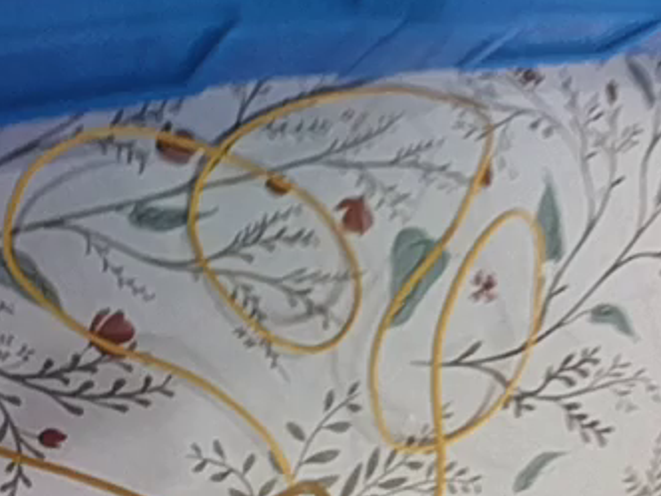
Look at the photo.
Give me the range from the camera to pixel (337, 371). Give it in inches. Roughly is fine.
7in
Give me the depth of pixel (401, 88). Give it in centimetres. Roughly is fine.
21cm
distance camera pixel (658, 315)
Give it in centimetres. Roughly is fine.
25cm
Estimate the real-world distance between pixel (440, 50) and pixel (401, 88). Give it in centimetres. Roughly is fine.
4cm
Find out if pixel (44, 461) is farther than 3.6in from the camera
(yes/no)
yes
